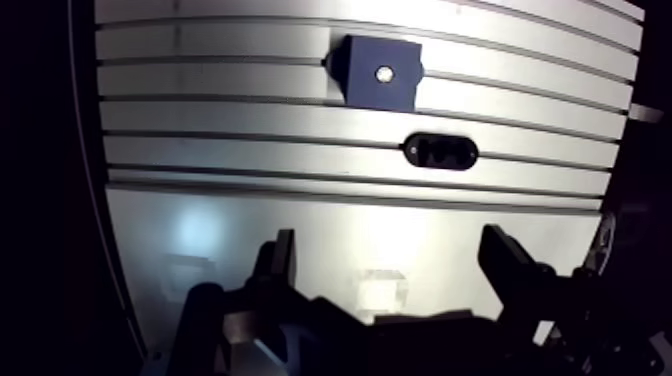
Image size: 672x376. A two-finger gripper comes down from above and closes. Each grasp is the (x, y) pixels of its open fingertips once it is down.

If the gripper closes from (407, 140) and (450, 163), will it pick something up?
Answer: No

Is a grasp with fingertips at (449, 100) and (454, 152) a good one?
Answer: No

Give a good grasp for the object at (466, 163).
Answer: [[435, 172], [441, 130]]

